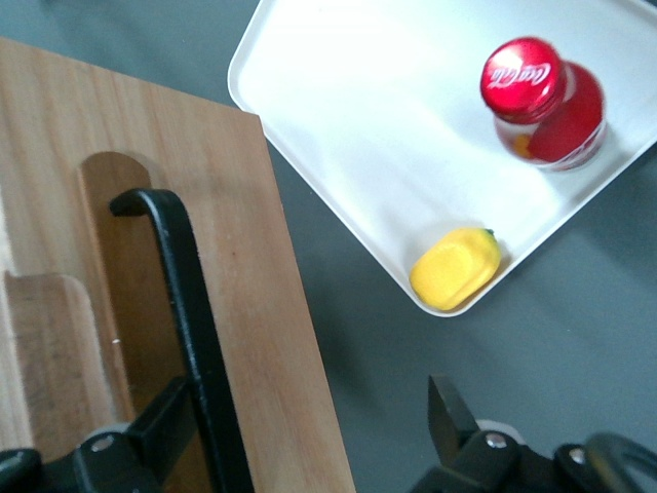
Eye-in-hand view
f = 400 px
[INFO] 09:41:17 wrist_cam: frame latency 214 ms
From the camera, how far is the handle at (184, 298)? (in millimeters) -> 129 mm
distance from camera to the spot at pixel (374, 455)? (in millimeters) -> 425 mm
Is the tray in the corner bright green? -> No, it's white.
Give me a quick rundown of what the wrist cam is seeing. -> A white tray on a gray surface holds a small red-capped container with Coca-Cola lettering and a yellow fruit-shaped item. To the left is a light wooden piece with a black handle in front of it, and dark gripper parts show along the bottom edge.
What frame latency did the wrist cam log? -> The wrist cam logged a frame latency of 214 ms.
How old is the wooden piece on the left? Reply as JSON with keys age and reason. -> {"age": null, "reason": "can't tell its age from a photo"}
